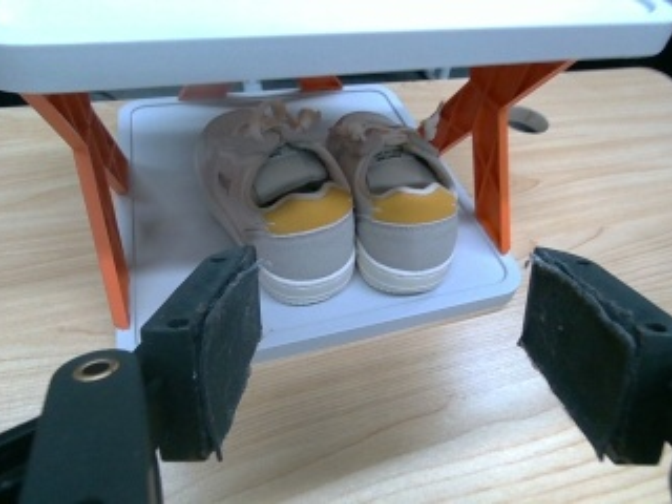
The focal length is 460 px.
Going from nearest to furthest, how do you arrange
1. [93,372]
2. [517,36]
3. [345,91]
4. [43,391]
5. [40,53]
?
[93,372] < [40,53] < [517,36] < [43,391] < [345,91]

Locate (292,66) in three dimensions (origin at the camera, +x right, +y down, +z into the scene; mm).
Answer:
(-12, -53, 129)

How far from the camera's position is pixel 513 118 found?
0.44m

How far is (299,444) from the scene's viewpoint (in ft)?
0.72

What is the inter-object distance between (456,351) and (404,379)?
37 millimetres

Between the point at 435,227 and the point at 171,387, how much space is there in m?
0.19

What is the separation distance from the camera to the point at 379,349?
0.26 meters

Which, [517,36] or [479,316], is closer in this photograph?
[517,36]

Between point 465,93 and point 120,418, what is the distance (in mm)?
307

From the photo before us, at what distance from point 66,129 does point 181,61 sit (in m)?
0.11

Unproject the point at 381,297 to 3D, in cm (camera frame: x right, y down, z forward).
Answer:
(2.7, 2.7, 27.0)

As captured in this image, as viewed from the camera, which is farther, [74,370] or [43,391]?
[43,391]

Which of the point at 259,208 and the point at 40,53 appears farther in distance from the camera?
the point at 259,208

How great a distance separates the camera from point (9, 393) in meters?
0.23

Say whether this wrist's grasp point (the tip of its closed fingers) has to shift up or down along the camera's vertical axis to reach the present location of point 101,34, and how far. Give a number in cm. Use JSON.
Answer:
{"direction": "up", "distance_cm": 6.1}

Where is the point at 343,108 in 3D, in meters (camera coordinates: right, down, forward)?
(0.007, -0.129, 0.408)

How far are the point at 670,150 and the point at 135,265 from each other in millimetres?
481

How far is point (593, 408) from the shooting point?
7.5 cm

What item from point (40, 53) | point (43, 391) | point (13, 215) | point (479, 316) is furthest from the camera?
point (13, 215)

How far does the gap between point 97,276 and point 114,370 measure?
24.3 cm

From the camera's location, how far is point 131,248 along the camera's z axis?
0.28 meters

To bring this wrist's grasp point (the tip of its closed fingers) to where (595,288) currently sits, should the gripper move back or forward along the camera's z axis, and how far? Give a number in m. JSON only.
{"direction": "back", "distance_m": 0.036}

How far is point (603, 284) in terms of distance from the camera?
7.8 cm

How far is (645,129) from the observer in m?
0.45

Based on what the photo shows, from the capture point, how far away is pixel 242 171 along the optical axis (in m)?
0.25

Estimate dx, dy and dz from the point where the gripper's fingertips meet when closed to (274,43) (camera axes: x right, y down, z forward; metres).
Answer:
(-0.030, -0.064, 0.010)

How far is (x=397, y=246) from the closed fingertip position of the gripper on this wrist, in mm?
131
